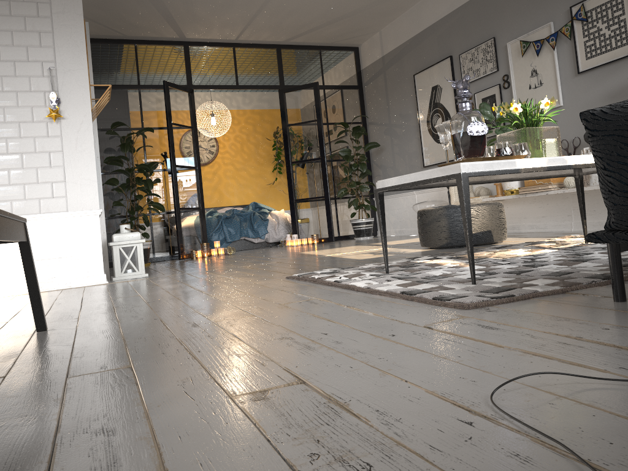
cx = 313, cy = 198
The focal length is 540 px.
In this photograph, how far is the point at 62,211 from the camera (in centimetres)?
425

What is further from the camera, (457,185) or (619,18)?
(619,18)

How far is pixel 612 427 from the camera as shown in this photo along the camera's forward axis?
2.52 feet

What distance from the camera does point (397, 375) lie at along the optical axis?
111cm

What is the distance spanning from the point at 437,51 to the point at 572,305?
555cm

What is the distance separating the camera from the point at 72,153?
4.31m

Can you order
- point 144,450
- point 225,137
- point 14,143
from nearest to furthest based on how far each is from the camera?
1. point 144,450
2. point 14,143
3. point 225,137

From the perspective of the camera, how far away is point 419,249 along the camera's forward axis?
4674 mm

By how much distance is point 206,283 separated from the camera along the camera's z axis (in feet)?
11.5

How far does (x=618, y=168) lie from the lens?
150cm

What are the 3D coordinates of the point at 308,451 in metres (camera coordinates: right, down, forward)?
(-0.01, 0.37, 0.78)

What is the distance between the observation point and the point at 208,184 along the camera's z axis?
33.5ft

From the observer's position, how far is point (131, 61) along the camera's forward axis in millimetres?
7264

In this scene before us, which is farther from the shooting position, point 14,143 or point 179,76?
point 179,76

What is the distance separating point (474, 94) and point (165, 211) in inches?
165

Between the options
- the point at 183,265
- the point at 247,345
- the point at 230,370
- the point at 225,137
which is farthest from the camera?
the point at 225,137

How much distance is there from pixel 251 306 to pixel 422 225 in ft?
8.41

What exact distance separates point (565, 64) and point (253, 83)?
4345 mm

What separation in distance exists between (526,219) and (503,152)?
350 centimetres

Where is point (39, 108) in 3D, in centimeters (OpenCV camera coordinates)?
(-215, -71, 424)

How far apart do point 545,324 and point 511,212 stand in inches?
179

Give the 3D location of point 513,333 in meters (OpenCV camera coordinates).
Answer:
(0.50, 0.34, 1.37)

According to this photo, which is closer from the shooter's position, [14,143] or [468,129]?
[468,129]
